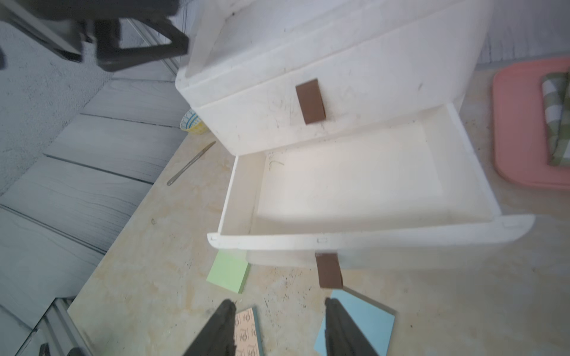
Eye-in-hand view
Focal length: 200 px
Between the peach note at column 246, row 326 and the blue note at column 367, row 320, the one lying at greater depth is the peach note.
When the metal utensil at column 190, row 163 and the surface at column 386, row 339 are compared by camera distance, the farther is the metal utensil at column 190, row 163.
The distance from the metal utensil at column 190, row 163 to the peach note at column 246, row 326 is 0.451 metres.
